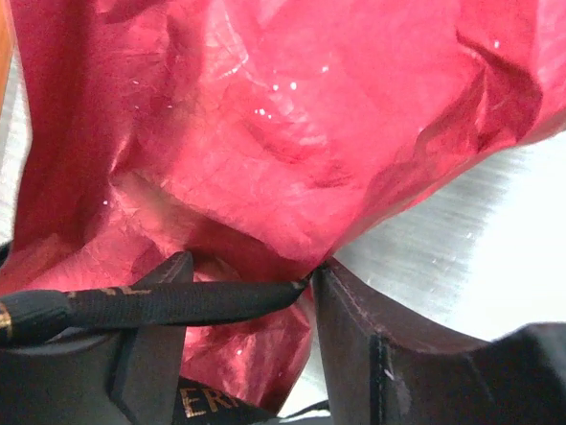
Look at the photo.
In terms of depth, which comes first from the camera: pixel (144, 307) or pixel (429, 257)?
Comparing pixel (144, 307) and pixel (429, 257), the smaller distance from the camera belongs to pixel (144, 307).

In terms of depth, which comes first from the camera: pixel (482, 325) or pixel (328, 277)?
Comparing pixel (482, 325) and pixel (328, 277), the smaller distance from the camera belongs to pixel (328, 277).

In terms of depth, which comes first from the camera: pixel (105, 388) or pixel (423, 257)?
Comparing pixel (105, 388) and pixel (423, 257), the smaller distance from the camera belongs to pixel (105, 388).

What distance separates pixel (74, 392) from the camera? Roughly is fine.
Pixel (74, 392) sits 5 cm from the camera.

